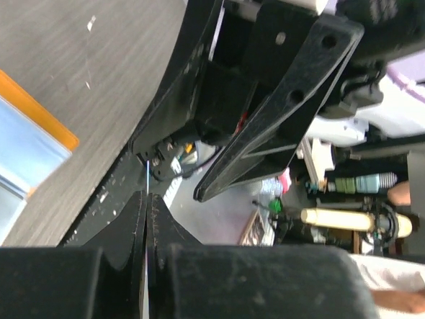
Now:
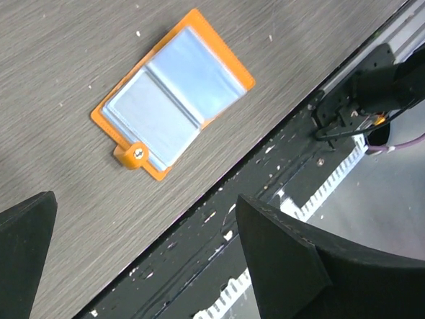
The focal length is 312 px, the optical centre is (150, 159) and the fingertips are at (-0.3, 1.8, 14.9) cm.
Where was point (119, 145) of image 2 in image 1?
out of view
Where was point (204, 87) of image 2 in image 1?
[23, 153]
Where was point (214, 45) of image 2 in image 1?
[26, 108]
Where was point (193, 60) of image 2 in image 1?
[4, 125]
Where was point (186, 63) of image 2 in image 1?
out of view
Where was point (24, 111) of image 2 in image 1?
out of view
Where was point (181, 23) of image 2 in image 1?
out of view
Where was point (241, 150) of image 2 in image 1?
[76, 206]
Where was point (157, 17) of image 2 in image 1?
out of view
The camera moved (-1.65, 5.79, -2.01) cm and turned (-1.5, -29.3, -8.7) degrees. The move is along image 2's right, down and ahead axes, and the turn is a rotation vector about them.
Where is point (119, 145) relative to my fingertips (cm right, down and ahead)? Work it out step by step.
Match in image 1: out of view, so can't triangulate
Depth by eye: about 32.3 cm
Right of the camera = (x - centre x) * depth / focal length = (119 - 150) * 32.3 / 312 = -3.2 cm
Down from the camera = (y - centre y) * depth / focal length = (145 - 159) * 32.3 / 312 = -1.4 cm
From the fingertips = (right, down, depth) - fingertips = (-3.2, -1.4, 32.3) - (-0.3, 1.8, 14.9) = (-2.9, -3.2, 17.4) cm
Is that point where the fingertips would close? no
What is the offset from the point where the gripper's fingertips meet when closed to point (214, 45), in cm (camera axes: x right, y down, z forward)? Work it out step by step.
Match in image 1: (26, 108)
Lens distortion: small
Corrected for the turn = (26, 108) rotated by (1.5, 29.3, 8.7) degrees = (200, 97)
Parallax in y = 97 - 45 = 52 px
Pixels from centre = 97 - 159 = -62 px
Depth = (focal length * move down - pixels from centre * move ahead) / parallax = (312 * 5.79 - (-62) * (-2.01)) / 52 = (1806.48 - 124.62) / 52 = 1681.86 / 52 = 32.3 cm
Right of the camera = (x - centre x) * depth / focal length = (214 - 150) * 32.3 / 312 = 6.6 cm
Down from the camera = (y - centre y) * depth / focal length = (45 - 159) * 32.3 / 312 = -11.8 cm
From the fingertips = (right, down, depth) - fingertips = (6.6, -11.8, 32.3) - (-0.3, 1.8, 14.9) = (6.9, -13.6, 17.4) cm
Is that point where the fingertips would close? no
